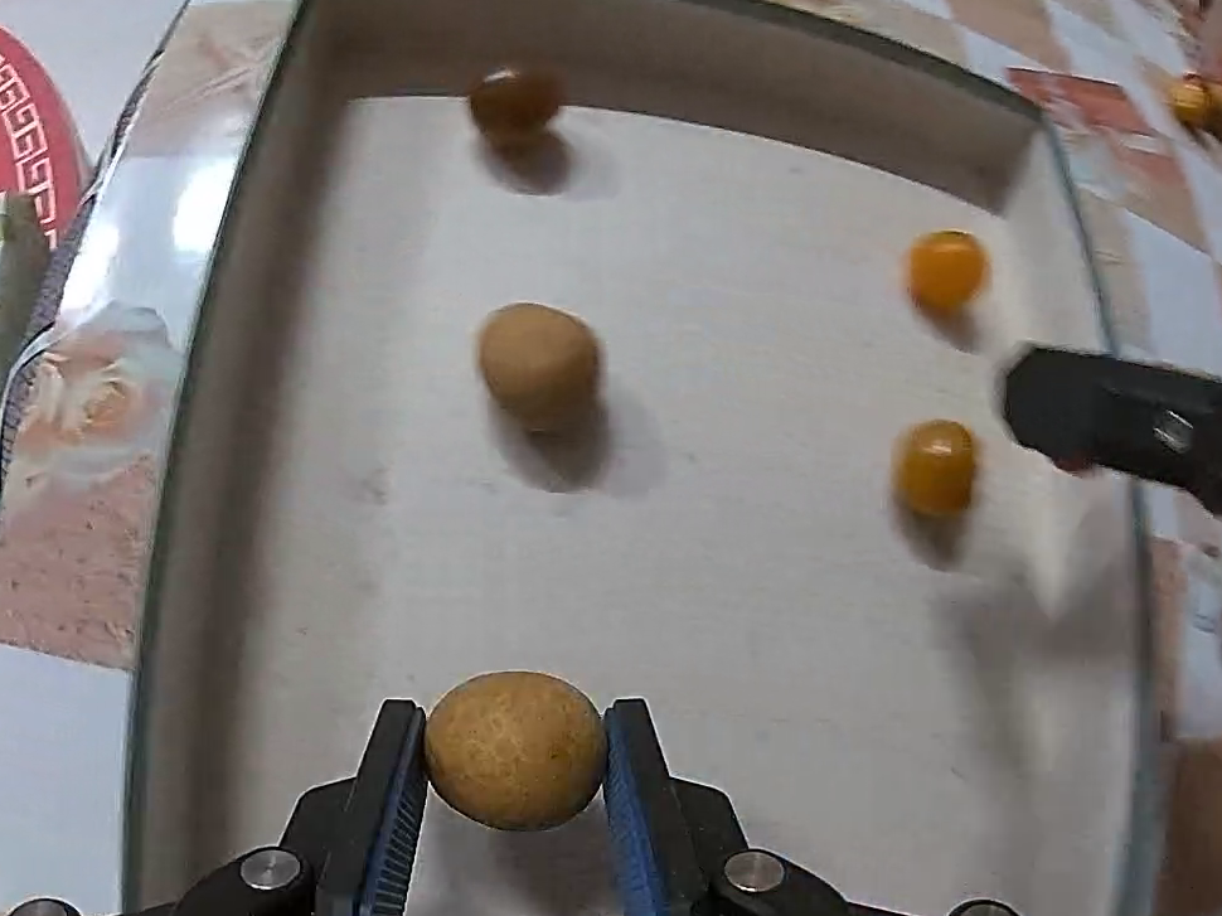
Not the length, the width: how wide is the tan round fruit at (510, 745)?

2.6 cm.

Let me know the depth of the white tray.

15.8 cm.

